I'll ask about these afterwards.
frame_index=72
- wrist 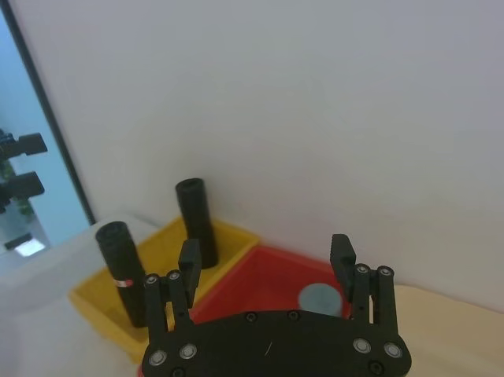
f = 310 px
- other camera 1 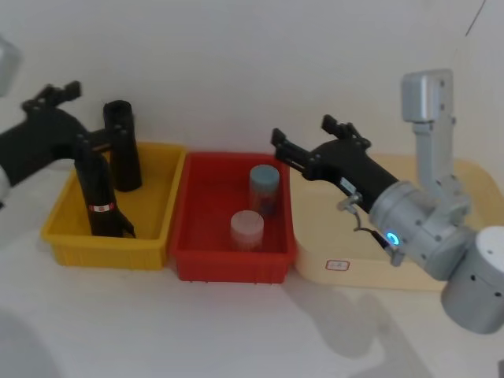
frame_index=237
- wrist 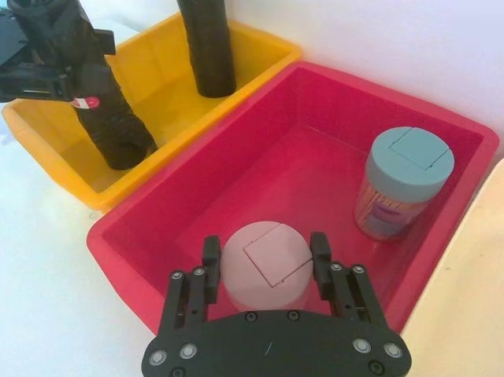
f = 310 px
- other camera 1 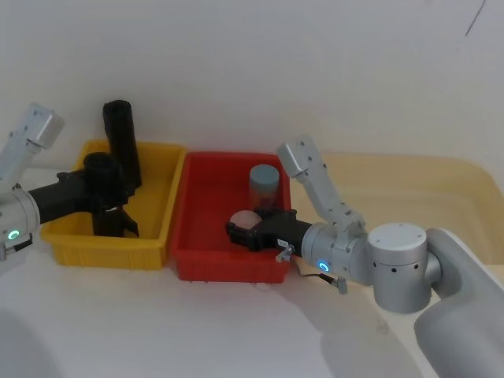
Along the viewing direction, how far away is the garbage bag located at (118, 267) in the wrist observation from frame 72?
403 millimeters
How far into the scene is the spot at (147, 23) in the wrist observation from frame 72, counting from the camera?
458 millimeters
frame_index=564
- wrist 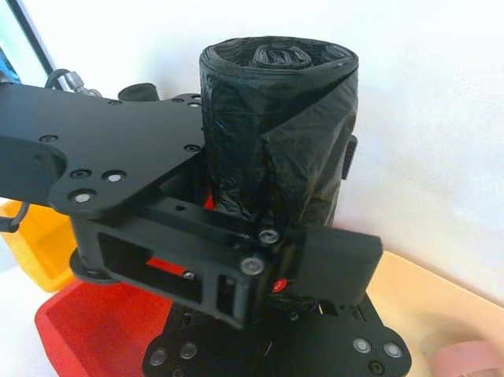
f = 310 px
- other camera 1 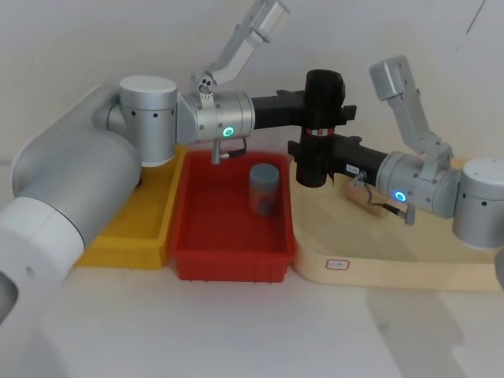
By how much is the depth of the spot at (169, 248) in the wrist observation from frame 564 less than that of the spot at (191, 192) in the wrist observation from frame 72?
392 millimeters
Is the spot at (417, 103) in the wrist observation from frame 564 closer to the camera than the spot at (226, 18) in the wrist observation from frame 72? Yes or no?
yes
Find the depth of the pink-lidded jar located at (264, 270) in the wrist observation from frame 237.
160 millimeters
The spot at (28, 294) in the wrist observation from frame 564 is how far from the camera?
371 millimeters
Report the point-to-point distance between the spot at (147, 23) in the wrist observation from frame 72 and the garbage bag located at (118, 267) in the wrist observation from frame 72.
357 millimeters
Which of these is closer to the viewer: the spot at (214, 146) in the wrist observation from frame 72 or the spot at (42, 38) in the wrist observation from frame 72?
the spot at (214, 146) in the wrist observation from frame 72
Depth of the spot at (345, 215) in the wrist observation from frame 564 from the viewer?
315 millimeters
